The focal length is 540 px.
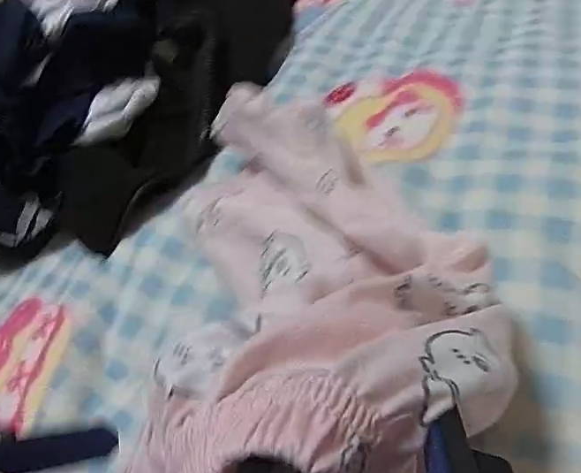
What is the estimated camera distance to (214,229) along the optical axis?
0.298 m

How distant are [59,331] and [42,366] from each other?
0.025 m

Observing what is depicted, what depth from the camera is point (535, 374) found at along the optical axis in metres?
0.191

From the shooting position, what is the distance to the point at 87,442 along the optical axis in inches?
7.41

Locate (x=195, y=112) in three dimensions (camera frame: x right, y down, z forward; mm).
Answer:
(-74, -94, 406)

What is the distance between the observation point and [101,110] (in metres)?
0.403

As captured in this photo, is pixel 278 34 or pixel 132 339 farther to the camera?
pixel 278 34

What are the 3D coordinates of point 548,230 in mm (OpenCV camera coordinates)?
(121, -4, 237)

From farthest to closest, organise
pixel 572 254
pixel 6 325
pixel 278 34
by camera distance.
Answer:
pixel 278 34, pixel 6 325, pixel 572 254

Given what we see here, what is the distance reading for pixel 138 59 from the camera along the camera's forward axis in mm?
455

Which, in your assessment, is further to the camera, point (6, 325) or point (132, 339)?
point (6, 325)

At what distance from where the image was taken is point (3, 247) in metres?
0.416

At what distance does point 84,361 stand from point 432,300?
217mm

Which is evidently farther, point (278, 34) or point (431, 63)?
point (278, 34)

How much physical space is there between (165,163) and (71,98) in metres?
0.111

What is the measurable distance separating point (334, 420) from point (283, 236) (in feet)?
0.497

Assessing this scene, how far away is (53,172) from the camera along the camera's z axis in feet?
1.317

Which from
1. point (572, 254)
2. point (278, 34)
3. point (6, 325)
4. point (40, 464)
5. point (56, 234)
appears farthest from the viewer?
point (278, 34)

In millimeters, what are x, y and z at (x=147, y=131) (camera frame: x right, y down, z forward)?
(-111, -81, 406)

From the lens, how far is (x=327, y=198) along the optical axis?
0.251 metres

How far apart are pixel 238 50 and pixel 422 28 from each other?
0.549 ft

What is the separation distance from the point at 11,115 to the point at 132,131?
0.103 m

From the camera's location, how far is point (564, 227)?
0.769 ft
